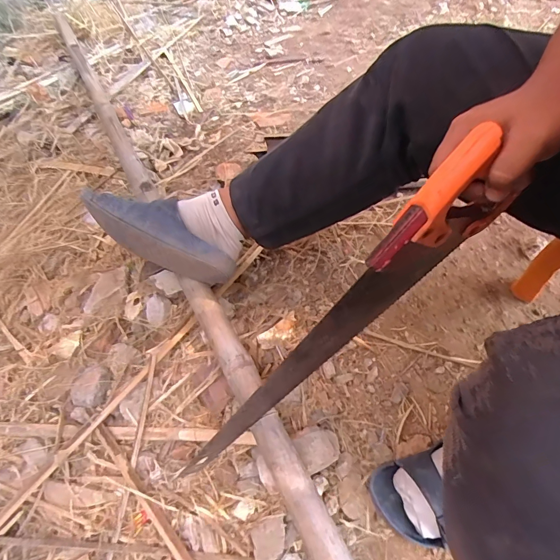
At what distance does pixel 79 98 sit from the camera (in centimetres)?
122.0

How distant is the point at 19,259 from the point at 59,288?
13.3 centimetres

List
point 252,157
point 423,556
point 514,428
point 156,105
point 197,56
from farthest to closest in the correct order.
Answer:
point 197,56
point 156,105
point 252,157
point 423,556
point 514,428

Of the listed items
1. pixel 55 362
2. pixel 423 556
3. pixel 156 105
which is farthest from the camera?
pixel 156 105

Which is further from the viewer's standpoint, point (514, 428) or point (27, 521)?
point (27, 521)

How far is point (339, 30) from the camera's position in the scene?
1474 mm

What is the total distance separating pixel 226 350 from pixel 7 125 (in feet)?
3.721

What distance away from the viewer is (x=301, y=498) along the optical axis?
0.434 metres

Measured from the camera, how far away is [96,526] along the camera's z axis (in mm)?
532

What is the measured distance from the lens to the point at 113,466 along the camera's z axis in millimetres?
562

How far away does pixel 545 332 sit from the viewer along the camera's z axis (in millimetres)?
213

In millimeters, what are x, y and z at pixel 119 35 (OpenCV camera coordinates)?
(-661, -1016, 1581)

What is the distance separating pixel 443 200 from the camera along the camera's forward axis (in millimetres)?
298

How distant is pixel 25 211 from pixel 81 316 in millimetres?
388

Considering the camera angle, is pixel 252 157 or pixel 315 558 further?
pixel 252 157

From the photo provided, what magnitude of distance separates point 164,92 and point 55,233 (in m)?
0.701

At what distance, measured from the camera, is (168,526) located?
1.696ft

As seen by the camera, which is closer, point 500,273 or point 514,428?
point 514,428

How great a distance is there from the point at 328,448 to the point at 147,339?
1.248 feet

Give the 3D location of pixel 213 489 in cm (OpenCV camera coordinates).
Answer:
(-8.8, 28.5, 53.3)

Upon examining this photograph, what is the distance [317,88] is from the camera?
117.1cm

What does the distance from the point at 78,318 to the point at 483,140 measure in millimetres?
685

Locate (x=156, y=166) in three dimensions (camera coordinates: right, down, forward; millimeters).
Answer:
(-335, -313, 1055)
